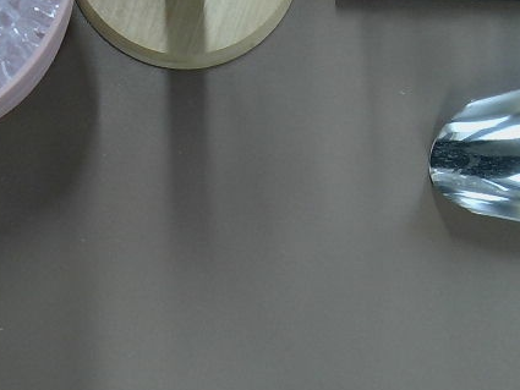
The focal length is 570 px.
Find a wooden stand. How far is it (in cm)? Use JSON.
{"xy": [173, 17], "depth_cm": 35.8}
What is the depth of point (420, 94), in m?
0.37
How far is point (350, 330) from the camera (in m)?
0.37
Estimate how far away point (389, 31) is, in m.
0.37
